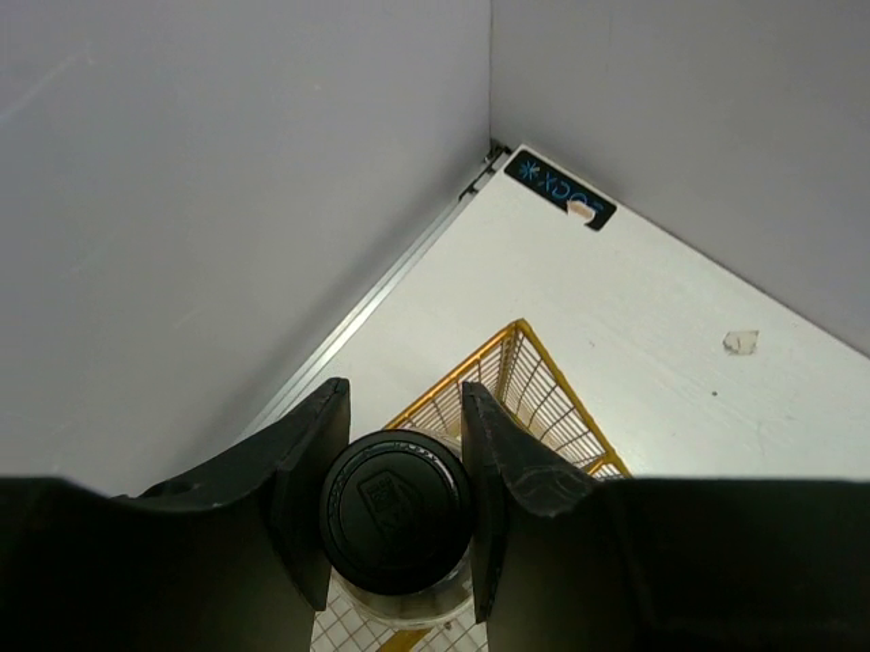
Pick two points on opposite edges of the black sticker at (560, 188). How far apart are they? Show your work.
Physical size ≈ 11.1 cm
Opposite edges: (512, 158), (607, 219)
Apparent size = √((607 − 512)² + (219 − 158)²) = 113 px
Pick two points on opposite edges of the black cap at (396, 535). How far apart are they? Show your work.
Physical size ≈ 3.0 cm
Opposite edges: (396, 431), (396, 594)
Apparent size = 594 − 431 = 163 px
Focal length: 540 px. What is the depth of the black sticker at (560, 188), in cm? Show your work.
Depth = focal length × physical size / apparent size = 540 × 11.1 / 113 = 53.0 cm
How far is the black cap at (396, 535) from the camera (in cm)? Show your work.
Depth = focal length × physical size / apparent size = 540 × 3.0 / 163 = 9.9 cm
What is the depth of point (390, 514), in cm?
10.0
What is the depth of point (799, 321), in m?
0.450
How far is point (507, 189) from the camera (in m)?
0.518
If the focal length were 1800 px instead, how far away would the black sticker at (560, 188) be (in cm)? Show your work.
Depth = focal length × physical size / apparent size = 1800 × 11.1 / 113 = 176.8 cm
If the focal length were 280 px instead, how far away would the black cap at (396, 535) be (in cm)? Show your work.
Depth = focal length × physical size / apparent size = 280 × 3.0 / 163 = 5.2 cm
